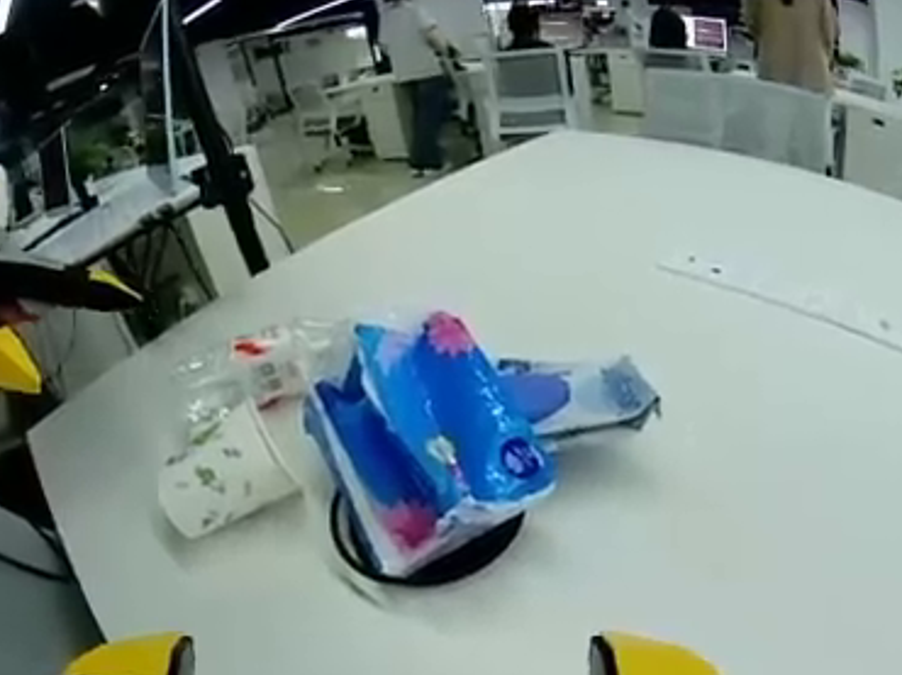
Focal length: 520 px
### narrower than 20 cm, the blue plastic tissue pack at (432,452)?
Yep

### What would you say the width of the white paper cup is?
About 5.6 cm

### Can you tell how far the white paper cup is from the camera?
About 29.6 cm

